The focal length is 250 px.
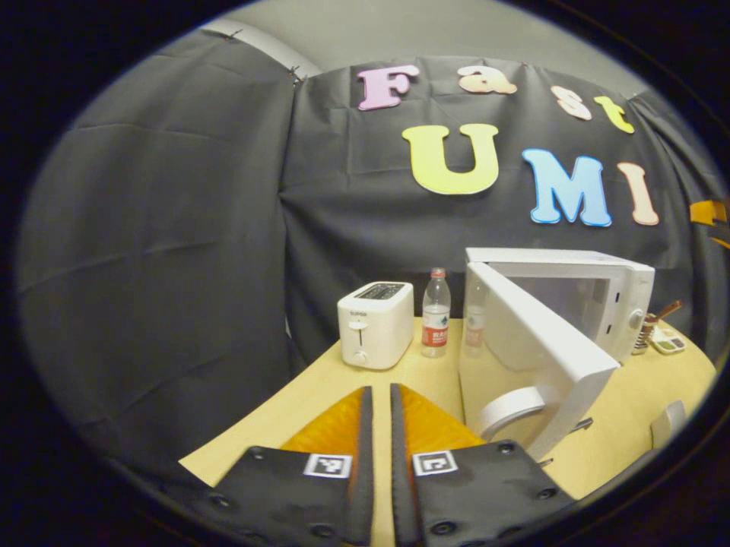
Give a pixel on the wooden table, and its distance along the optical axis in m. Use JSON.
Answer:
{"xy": [316, 387], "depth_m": 0.443}

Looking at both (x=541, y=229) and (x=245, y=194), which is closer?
(x=541, y=229)

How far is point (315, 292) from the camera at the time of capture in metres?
0.947

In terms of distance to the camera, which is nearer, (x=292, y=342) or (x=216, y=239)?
(x=216, y=239)

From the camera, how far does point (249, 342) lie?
747 mm

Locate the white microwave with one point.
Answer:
(605, 292)

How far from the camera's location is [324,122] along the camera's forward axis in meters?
0.852

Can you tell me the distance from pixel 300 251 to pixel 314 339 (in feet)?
1.452

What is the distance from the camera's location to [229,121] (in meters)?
0.620

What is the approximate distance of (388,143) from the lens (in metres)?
0.778

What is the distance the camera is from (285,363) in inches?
34.99

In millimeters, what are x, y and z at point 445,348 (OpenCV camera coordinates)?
(196, 210, 549)

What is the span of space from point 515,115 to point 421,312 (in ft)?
3.122

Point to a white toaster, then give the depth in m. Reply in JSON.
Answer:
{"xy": [376, 334], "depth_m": 0.477}

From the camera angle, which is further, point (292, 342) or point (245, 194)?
point (292, 342)

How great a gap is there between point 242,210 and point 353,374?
2.258ft

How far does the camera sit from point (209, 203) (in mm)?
621

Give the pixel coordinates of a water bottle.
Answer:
[434, 313]

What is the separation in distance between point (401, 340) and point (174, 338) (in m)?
0.624

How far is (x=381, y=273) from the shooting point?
2.745ft

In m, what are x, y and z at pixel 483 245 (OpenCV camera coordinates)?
(0.384, -0.104, 0.721)
